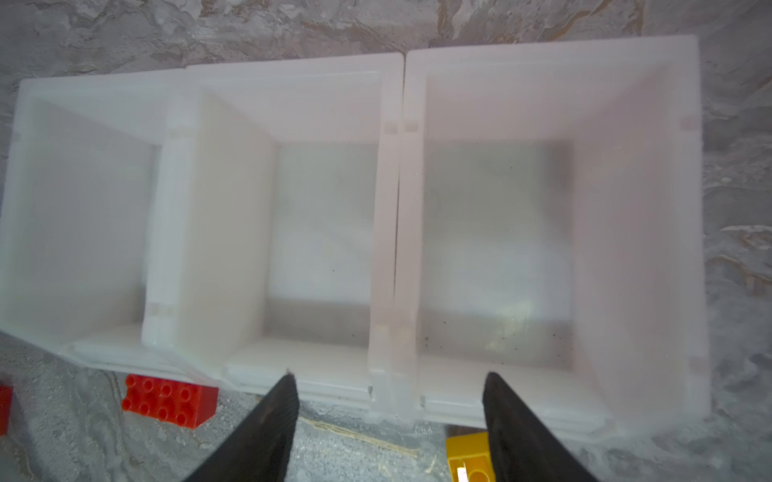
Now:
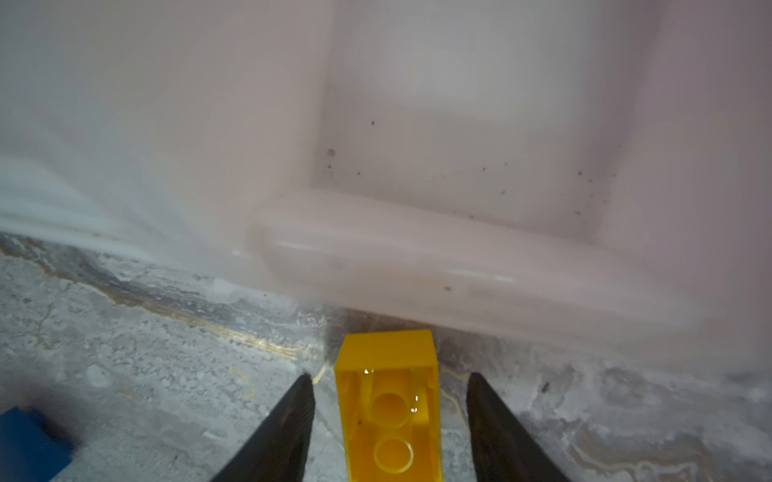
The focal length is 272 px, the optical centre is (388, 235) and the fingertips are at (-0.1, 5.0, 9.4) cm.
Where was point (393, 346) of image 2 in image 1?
[473, 443]
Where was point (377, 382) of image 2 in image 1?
[469, 466]
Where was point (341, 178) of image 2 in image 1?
[433, 349]
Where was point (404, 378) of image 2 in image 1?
[483, 461]
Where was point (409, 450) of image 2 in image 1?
out of view
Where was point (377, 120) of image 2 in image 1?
[447, 320]
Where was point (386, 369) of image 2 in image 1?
[473, 457]
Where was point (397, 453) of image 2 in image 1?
out of view
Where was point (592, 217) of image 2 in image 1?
[567, 357]
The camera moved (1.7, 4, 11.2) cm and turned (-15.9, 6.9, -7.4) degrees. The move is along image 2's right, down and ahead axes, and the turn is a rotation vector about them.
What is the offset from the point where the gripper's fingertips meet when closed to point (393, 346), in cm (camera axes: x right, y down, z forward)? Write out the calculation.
Same point in image 1: (473, 443)
Lens distortion: small, but non-square pixels can throw off triangulation
Depth ≈ 9.3 cm
Right of the camera ≈ 0.2 cm
Down from the camera ≈ 3.5 cm
From the fingertips = (right, down, depth) - fingertips = (0.2, 3.5, 9.3) - (-0.1, 5.0, 9.4) = (0.3, -1.5, -0.1) cm
Between the fingers? maybe
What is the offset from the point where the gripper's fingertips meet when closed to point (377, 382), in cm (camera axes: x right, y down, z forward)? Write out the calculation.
Same point in image 1: (469, 466)
Lens distortion: small, but non-square pixels can throw off triangulation
Depth ≈ 8.5 cm
Right of the camera ≈ -0.3 cm
Down from the camera ≈ 4.3 cm
From the fingertips = (right, down, depth) - fingertips = (-0.3, 4.3, 8.5) - (-0.1, 5.0, 9.4) = (-0.2, -0.7, -0.9) cm
Between the fingers? maybe
